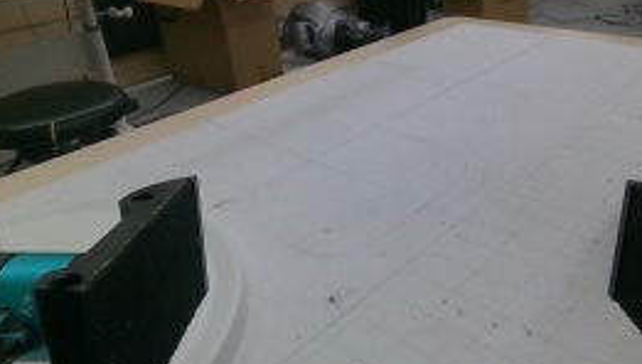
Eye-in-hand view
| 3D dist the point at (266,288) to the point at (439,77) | 0.326 m |
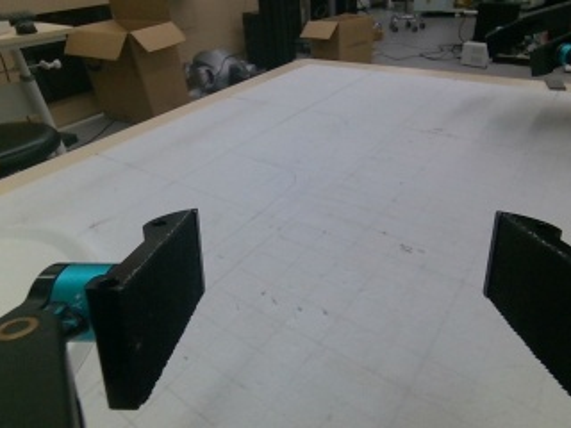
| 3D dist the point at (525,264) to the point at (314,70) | 0.608 m |
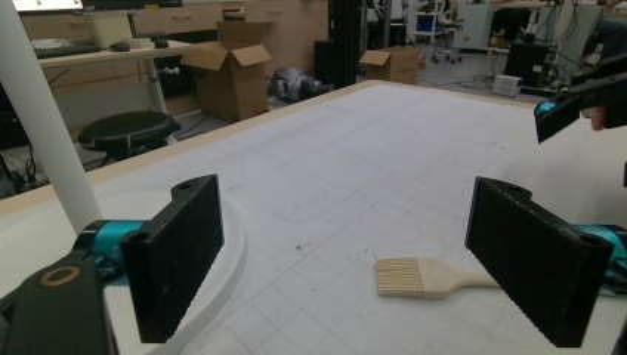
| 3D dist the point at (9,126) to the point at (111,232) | 2.848 m |
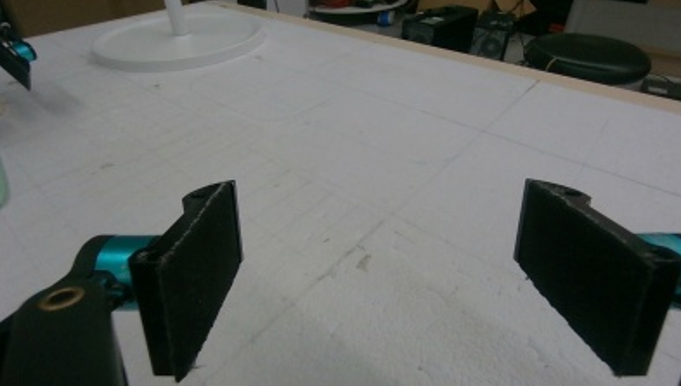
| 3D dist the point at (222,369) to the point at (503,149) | 0.228 m |
